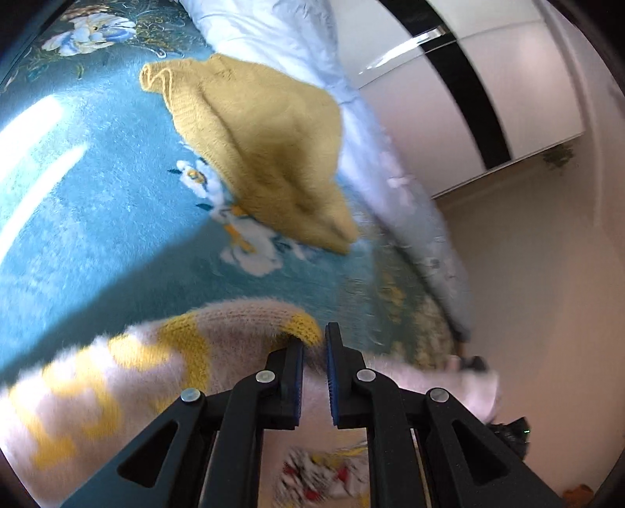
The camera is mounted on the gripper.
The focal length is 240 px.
- the spot at pixel column 250, row 115 observed depth (centimetres): 28.8
- camera range gap the spot at pixel column 354, row 105 over the spot at pixel column 156, row 224 (centimetres): 46.2
- the spot at pixel column 325, row 204 depth (from camera) (centimetres): 33.7
- camera distance the spot at pixel column 223, row 159 minus the spot at pixel column 421, row 401 (centimetres): 17.9
- the spot at pixel column 261, row 308 z-depth (centimetres): 10.6
- direct distance the spot at pixel column 156, row 224–the spot at pixel column 250, row 115 (centimetres): 21.5
- Distance (the spot at pixel column 261, row 308, the spot at pixel column 223, row 159) (centimetres): 21.6
